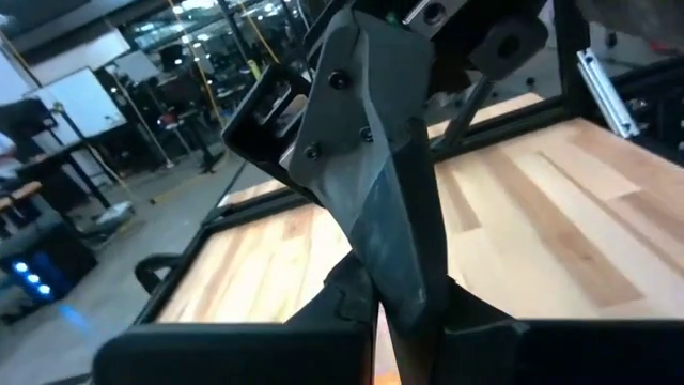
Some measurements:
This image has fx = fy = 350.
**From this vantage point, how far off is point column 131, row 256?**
around 3.44 metres

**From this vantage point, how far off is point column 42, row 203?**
around 3.30 metres

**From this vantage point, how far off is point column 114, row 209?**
around 4.21 metres

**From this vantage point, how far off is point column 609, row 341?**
around 0.03 metres

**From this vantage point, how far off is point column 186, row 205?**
around 4.07 metres

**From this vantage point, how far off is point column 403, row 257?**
around 0.08 metres

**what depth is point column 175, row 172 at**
around 4.59 metres

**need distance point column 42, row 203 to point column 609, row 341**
around 4.40 metres

